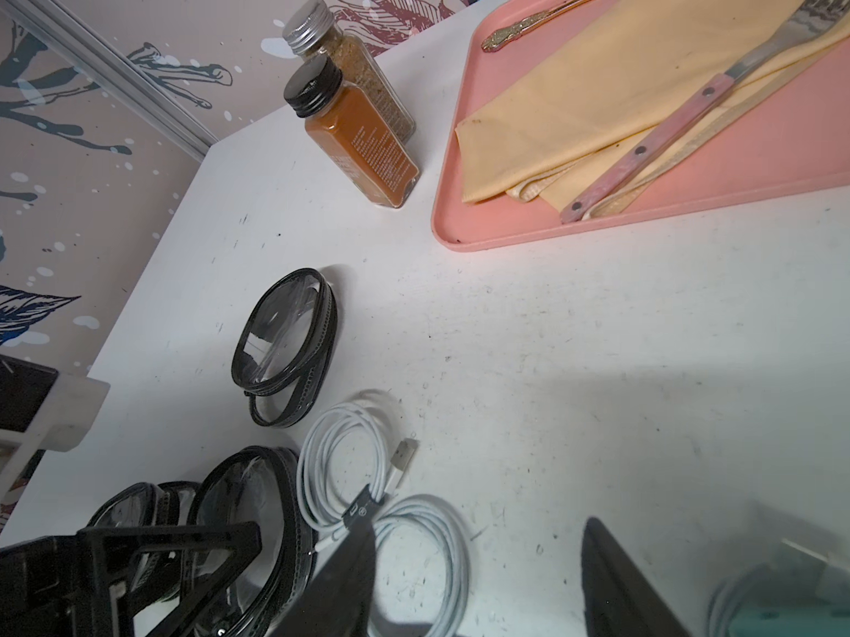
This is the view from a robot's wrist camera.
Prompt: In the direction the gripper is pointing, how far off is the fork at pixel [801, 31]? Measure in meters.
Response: Estimated 0.189 meters.

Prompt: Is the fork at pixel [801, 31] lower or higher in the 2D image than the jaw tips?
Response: The fork at pixel [801, 31] is higher in the 2D image.

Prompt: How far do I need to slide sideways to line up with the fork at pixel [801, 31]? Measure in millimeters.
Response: About 177 millimeters to the right, I think.

